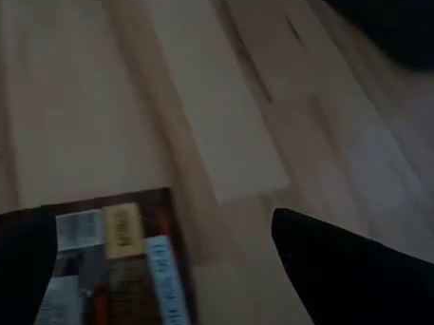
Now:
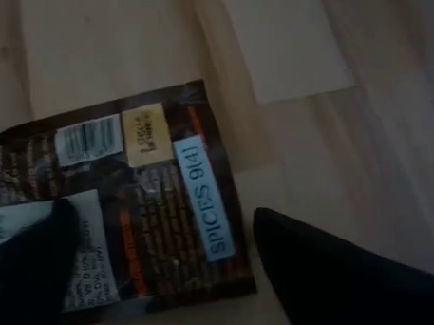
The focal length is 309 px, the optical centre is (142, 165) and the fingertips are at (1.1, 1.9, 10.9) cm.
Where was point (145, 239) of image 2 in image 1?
[119, 324]
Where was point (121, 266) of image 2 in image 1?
out of view
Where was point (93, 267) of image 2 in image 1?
out of view
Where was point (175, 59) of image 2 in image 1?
[145, 162]
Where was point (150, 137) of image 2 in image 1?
[126, 233]
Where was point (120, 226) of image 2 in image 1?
[95, 310]
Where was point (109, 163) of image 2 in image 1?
[91, 253]
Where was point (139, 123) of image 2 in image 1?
[117, 219]
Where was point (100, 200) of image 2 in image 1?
[79, 285]
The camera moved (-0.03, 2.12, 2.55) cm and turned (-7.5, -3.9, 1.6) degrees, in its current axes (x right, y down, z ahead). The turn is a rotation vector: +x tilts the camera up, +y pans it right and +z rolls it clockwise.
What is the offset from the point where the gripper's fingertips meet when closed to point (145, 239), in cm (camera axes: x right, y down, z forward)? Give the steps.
Same point in image 1: (119, 324)
Lens distortion: small
Corrected for the turn = (119, 324) rotated by (7.5, 3.9, -1.6) degrees = (144, 276)
Parallax in y = 276 − 239 = 37 px
Pixels from centre = 276 − 165 = 111 px
Depth = (focal length × move down − pixels from centre × move ahead) / parallax = (309 × 2.12 − 111 × 2.55) / 37 = (655.08 − 283.05) / 37 = 372.03 / 37 = 10.1 cm
Right of the camera = (x − centre x) × depth / focal length = (145 − 142) × 10.1 / 309 = 0.1 cm
Down from the camera = (y − centre y) × depth / focal length = (239 − 165) × 10.1 / 309 = 2.4 cm
Offset = (right, down, depth) − fingertips = (0.1, 2.4, 10.1) − (1.1, 1.9, 10.9) = (-1.0, 0.5, -0.8) cm
Would closing now pinch that exact spot? yes
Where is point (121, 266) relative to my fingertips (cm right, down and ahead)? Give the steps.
Same point in image 1: out of view, so can't triangulate
Depth by eye ≈ 10.0 cm
Right of the camera = (x − centre x) × depth / focal length = (121 − 142) × 10.0 / 309 = -0.7 cm
Down from the camera = (y − centre y) × depth / focal length = (266 − 165) × 10.0 / 309 = 3.3 cm
Offset = (right, down, depth) − fingertips = (-0.7, 3.3, 10.0) − (1.1, 1.9, 10.9) = (-1.8, 1.4, -0.9) cm
Would closing now pinch that exact spot? maybe
